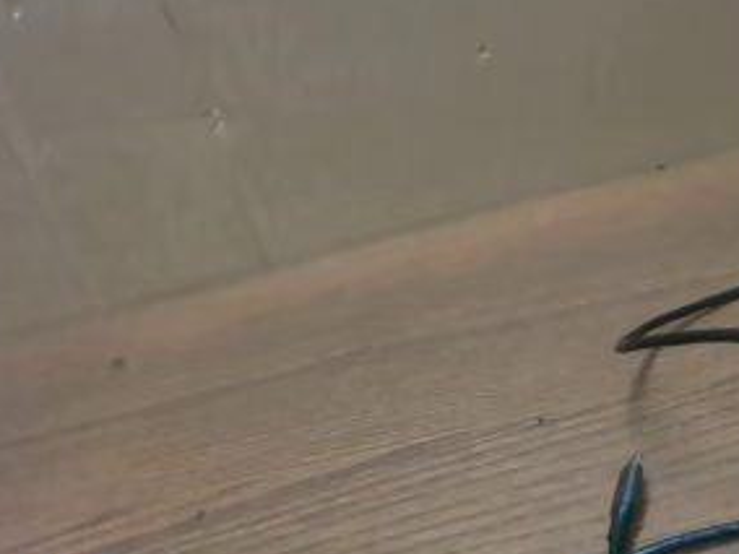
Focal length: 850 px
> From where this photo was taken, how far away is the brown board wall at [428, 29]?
57.4 cm
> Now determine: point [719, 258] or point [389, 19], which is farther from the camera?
point [389, 19]
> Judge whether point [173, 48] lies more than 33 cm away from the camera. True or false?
true
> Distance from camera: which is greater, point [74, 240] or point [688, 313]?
point [74, 240]
